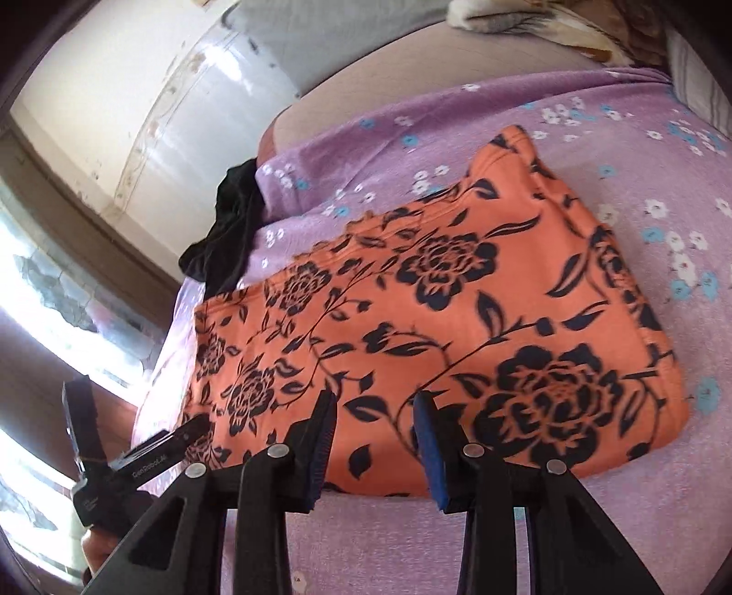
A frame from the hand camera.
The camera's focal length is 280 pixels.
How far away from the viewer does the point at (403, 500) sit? approx. 14.5 cm
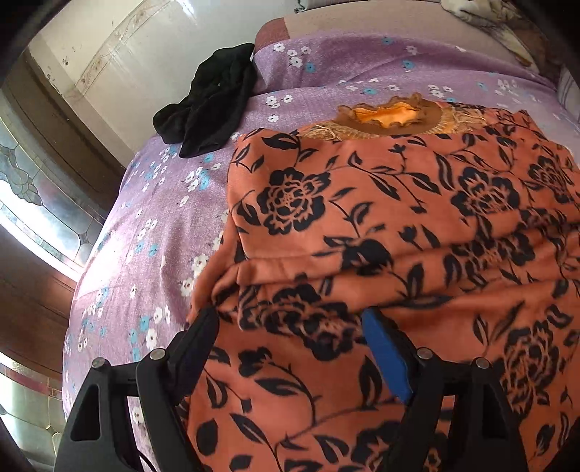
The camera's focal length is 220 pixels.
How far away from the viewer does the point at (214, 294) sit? approx. 16.8 cm
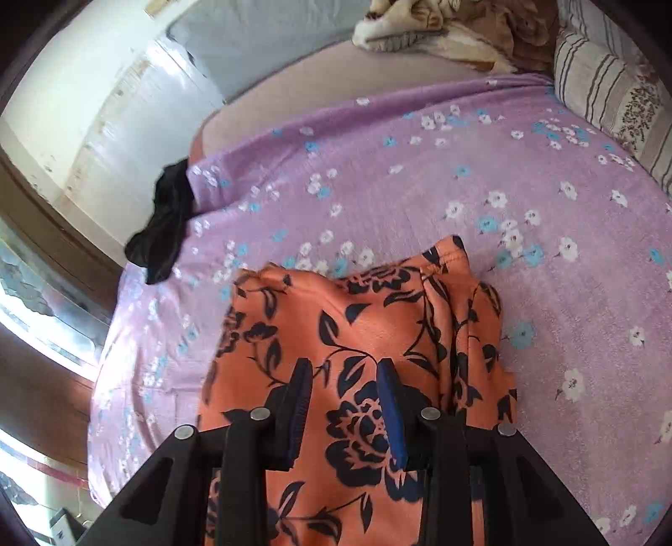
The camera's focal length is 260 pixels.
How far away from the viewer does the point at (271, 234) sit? approx. 36.7 cm
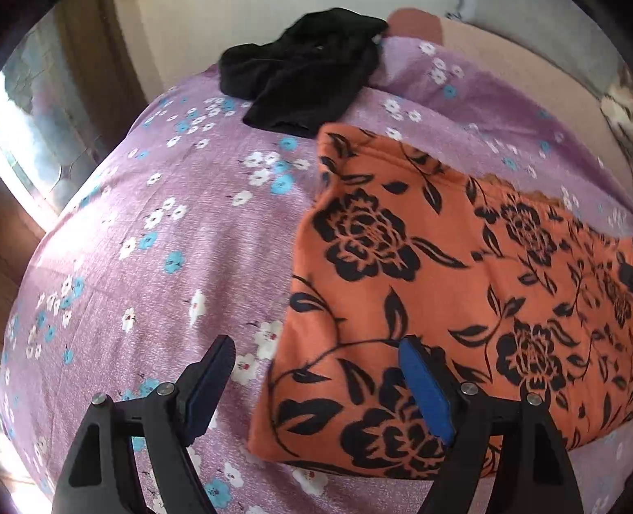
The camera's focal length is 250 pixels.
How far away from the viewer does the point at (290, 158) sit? approx. 26.4 cm
